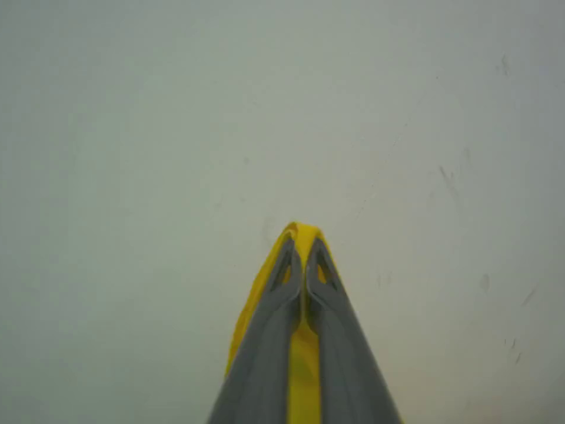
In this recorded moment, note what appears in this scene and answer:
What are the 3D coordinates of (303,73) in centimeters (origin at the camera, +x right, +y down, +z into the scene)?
(1.4, -9.3, 19.2)

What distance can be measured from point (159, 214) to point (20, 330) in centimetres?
12.3

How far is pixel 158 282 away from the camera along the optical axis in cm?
20.8

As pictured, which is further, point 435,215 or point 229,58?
point 435,215

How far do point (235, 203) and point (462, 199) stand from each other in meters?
0.176

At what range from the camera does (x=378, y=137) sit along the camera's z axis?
0.202 meters

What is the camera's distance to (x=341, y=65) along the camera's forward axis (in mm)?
200

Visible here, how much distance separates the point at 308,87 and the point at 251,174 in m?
0.070

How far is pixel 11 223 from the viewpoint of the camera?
0.194 m

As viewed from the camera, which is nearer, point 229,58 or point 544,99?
point 229,58

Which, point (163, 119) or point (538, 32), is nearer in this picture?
point (163, 119)

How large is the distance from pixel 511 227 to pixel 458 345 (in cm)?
11.3

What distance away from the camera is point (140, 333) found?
0.701ft

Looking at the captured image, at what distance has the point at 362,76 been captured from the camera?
0.201 metres

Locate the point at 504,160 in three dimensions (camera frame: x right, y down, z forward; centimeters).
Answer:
(17.9, -4.2, 21.5)

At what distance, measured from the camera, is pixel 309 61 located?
0.632ft

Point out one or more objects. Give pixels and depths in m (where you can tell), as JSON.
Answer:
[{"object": "pale wall", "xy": [112, 118], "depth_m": 0.187}, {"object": "shirt", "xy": [302, 358]}]

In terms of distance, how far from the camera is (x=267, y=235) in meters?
0.208
